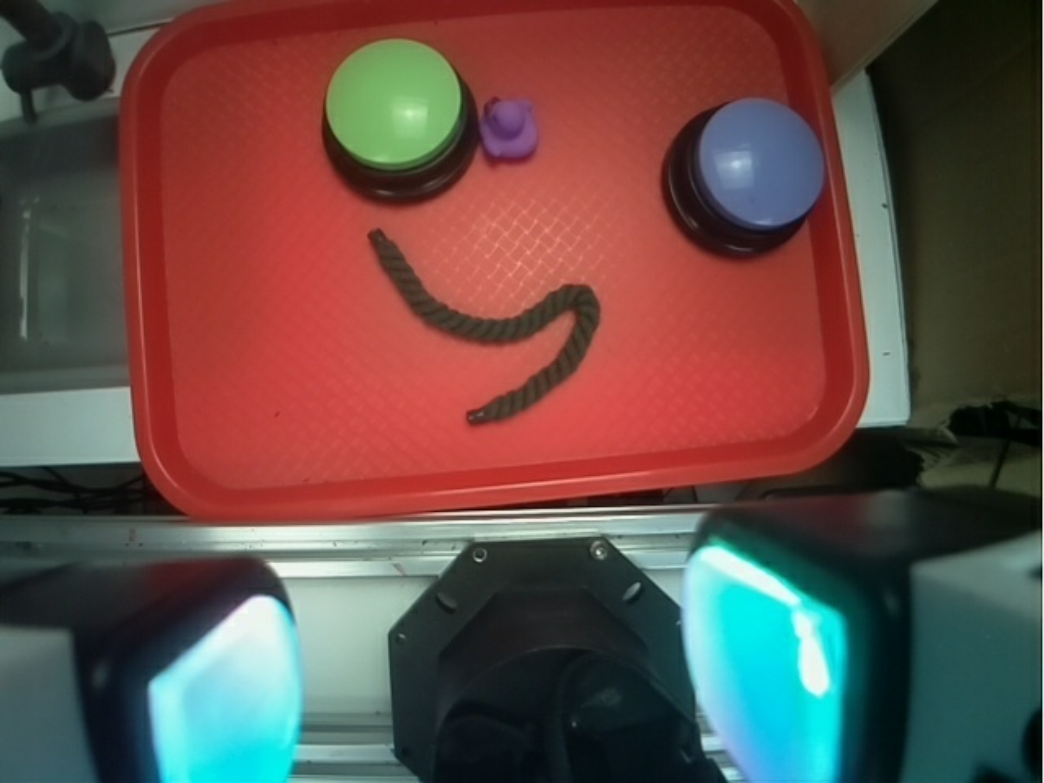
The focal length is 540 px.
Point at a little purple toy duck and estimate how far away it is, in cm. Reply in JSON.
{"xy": [511, 128], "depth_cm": 28.0}
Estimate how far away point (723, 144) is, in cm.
27.2
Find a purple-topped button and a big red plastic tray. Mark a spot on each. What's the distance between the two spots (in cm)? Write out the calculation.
Purple-topped button: pixel (754, 162), depth ≈ 27.2 cm
Big red plastic tray: pixel (227, 408), depth ≈ 29.3 cm
Offset in the image plane ≈ 31.1 cm
Depth offset = 29.3 - 27.2 = 2.1 cm
Straight-line distance = √(offset in the image plane² + depth offset²) = √(31.1² + 2.1²) = 31.2 cm
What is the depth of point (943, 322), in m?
0.29
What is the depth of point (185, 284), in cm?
29.4
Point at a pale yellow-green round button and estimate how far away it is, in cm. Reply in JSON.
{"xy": [395, 108], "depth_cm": 26.6}
